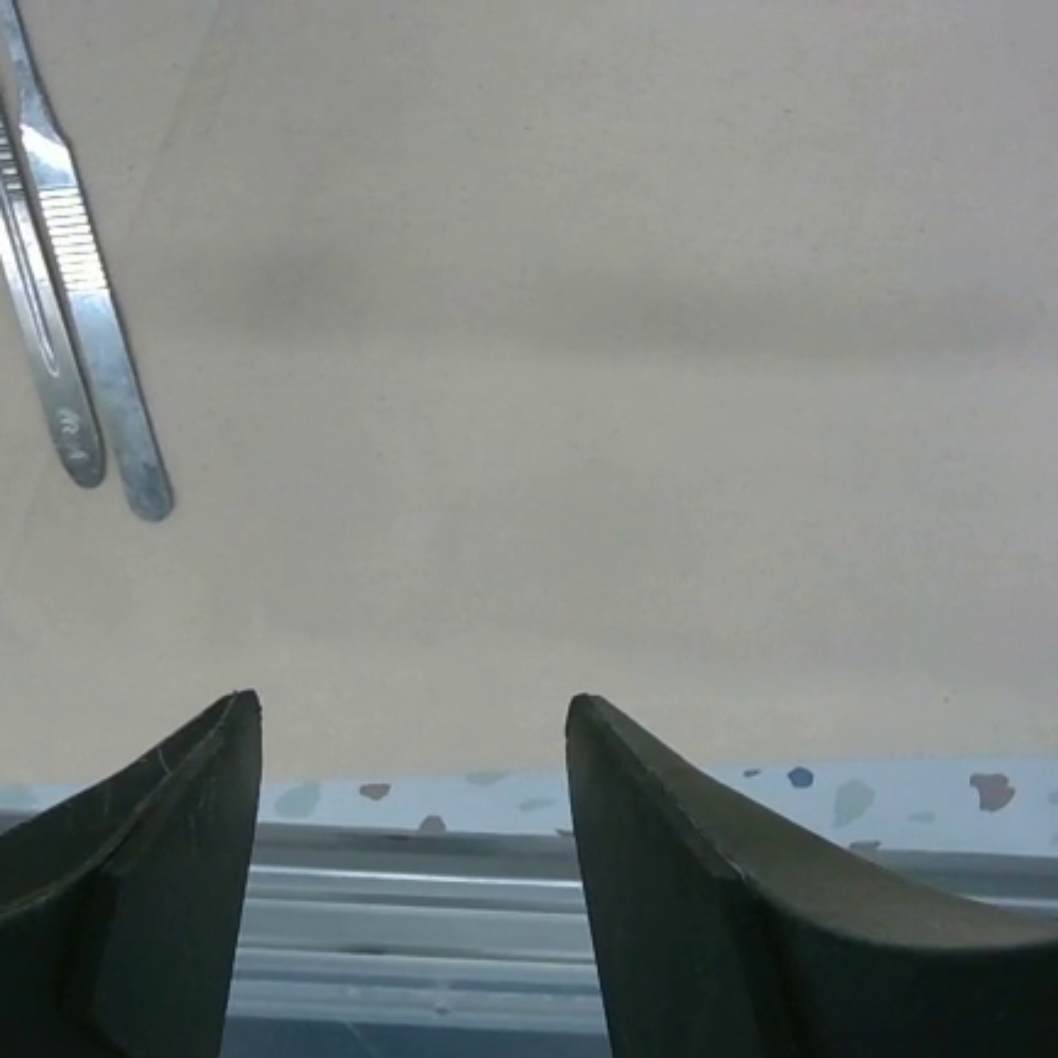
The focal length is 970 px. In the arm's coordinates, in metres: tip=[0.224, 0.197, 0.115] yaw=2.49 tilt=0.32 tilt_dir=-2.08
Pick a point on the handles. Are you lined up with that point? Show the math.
Handles: at (86, 297)
Going straight down, the gripper lands at: (437, 452)
Gap right in the picture ≈ -0.079 m
Gap up in the picture ≈ 0.038 m
Picture right, in the arm's axes = (cos(yaw), sin(yaw)) = (cos(2.49), sin(2.49)) = (-0.795, 0.606)
Picture up, in the arm's axes = (-sin(yaw), cos(yaw)) = (-0.606, -0.795)
Move = gap right × picture right + gap up × picture up = -0.079 × (-0.795, 0.606) + 0.038 × (-0.606, -0.795) = (0.040, -0.078) m
New position = tip + move = (0.224, 0.197) + (0.040, -0.078) = (0.264, 0.119) m
Distance to move = √(0.040² + (-0.078)²) = 0.088 m
Lined up (within 0.02 m)? 0.088 ≥ 0.02, so no
